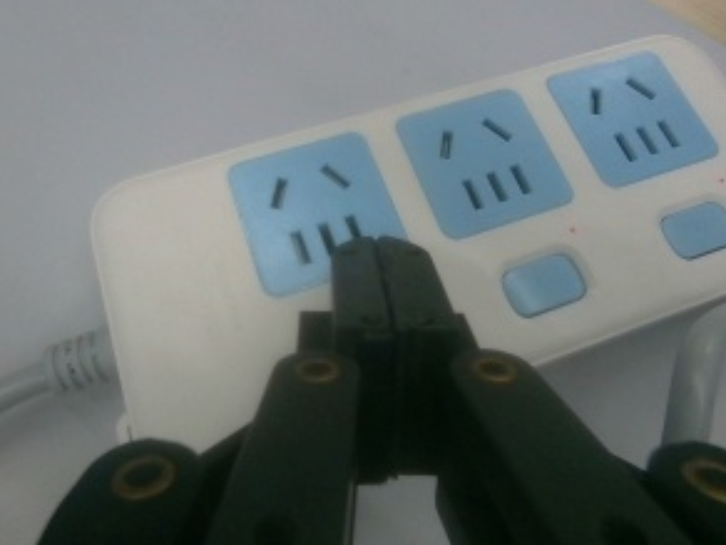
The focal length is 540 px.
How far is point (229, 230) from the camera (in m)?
0.121
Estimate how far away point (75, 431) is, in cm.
13.2
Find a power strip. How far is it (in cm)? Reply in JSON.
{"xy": [585, 180], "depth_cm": 12.9}
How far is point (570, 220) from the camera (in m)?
0.125
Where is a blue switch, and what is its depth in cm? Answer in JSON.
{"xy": [545, 279], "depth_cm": 12.0}
